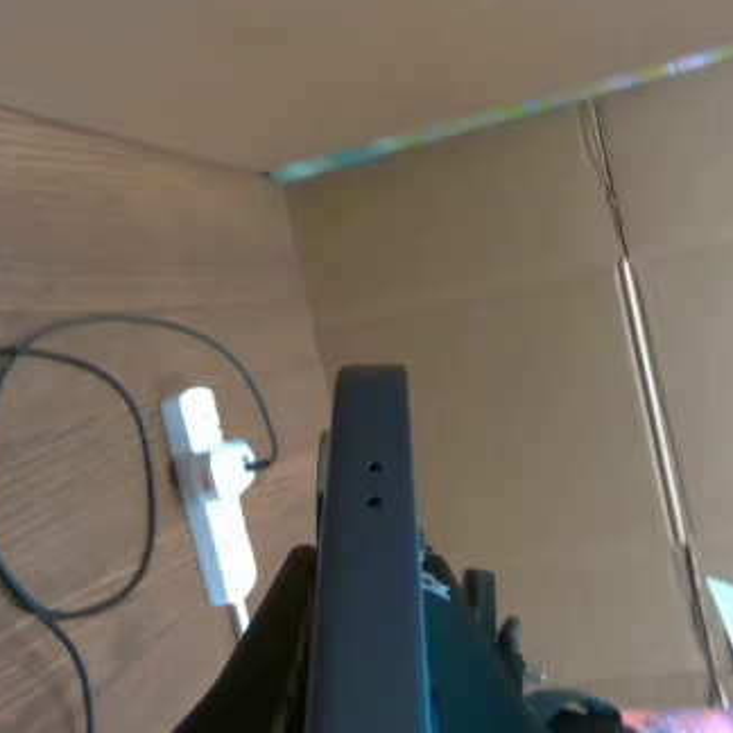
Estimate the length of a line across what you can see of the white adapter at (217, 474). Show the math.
Real size ≈ 20.9 cm
Opposite edges: (195, 387), (248, 593)
Size in pixels = √((248 - 195)² + (593 - 387)²) = 213 px
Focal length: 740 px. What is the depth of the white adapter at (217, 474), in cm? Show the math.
Distance from the camera = focal length · real size / size in pixels = 740 · 20.9 / 213 = 72.6 cm
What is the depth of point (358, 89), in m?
0.74
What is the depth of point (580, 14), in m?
0.67
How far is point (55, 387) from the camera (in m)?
0.57
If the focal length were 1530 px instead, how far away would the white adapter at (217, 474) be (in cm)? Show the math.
Distance from the camera = focal length · real size / size in pixels = 1530 · 20.9 / 213 = 150.1 cm
